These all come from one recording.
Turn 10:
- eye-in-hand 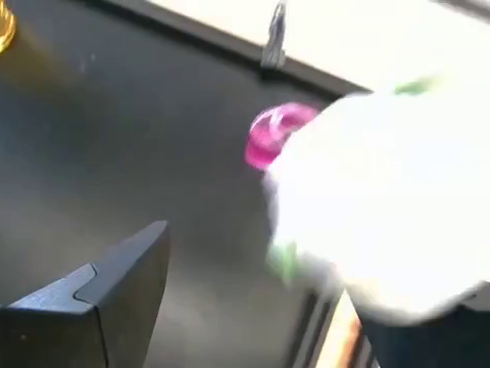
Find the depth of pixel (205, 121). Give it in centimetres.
about 37.5 cm
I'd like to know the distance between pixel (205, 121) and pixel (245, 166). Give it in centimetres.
about 6.8 cm
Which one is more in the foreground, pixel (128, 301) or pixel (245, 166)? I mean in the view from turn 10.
pixel (128, 301)
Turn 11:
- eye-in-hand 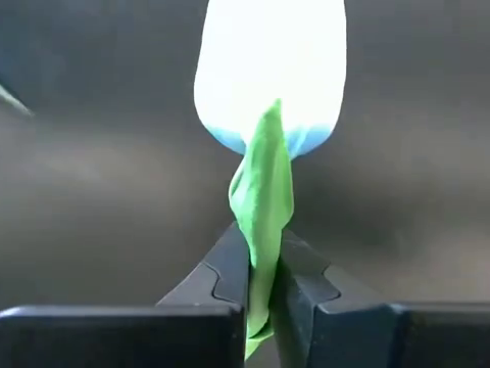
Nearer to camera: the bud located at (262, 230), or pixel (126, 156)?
the bud located at (262, 230)
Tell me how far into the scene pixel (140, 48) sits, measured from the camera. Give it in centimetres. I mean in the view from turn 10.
about 38.5 cm
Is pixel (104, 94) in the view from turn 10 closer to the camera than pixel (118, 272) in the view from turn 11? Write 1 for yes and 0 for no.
0
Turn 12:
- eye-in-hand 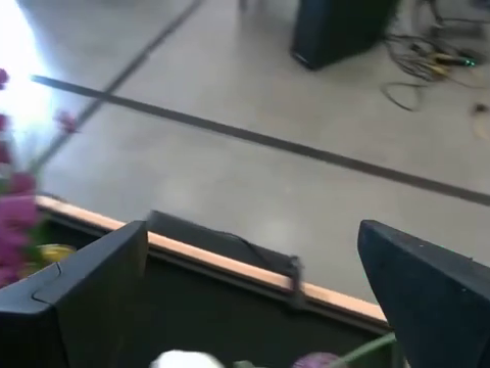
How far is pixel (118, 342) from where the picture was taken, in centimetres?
about 8.5 cm
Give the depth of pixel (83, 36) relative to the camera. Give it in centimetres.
about 237.3 cm
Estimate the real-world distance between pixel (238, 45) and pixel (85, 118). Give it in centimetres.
about 117.6 cm
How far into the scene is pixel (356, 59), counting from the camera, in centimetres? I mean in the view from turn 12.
about 233.8 cm
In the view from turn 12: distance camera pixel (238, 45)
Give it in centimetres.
about 236.8 cm
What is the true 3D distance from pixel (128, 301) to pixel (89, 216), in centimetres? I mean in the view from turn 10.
about 31.2 cm
